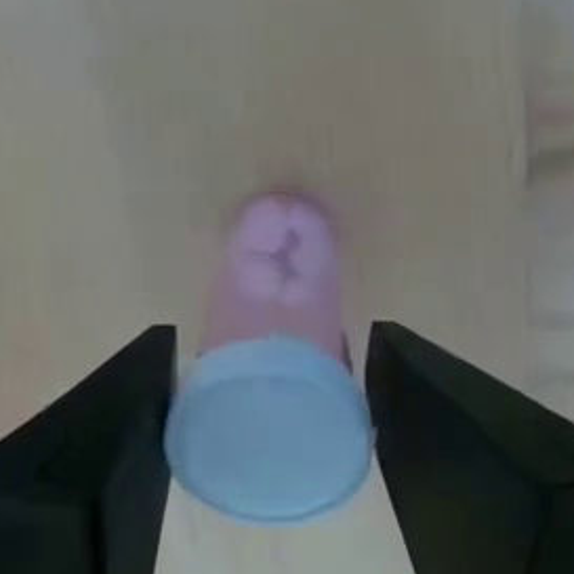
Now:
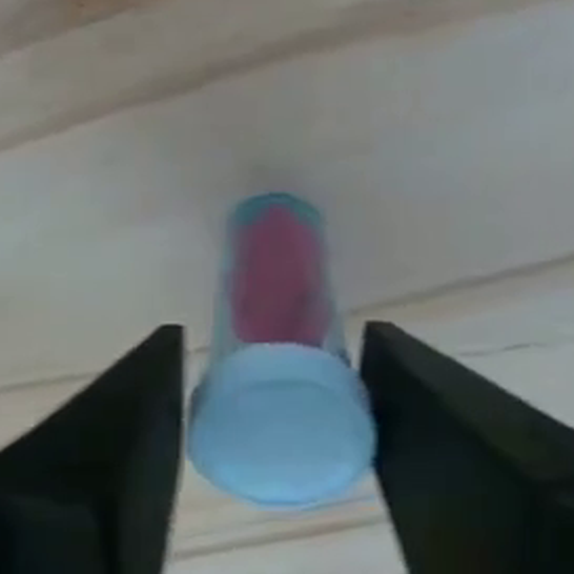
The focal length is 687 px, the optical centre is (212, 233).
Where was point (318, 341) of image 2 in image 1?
moved
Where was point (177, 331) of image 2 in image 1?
on the gripper
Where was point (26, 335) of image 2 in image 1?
out of view
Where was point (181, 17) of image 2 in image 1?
out of view
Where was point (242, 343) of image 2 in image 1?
moved
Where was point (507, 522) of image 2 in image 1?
on the gripper
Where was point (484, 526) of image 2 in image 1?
on the gripper
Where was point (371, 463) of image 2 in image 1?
on the gripper
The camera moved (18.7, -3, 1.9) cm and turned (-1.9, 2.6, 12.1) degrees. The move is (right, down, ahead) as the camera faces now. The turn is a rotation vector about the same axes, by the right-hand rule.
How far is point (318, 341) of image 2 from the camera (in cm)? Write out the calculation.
Match in image 1: it moved, so can't triangulate
Depth by eye ≈ 9.7 cm
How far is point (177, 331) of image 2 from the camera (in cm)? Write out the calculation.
Match in image 1: it moves with the camera, so can't triangulate
Depth by eye ≈ 10.3 cm
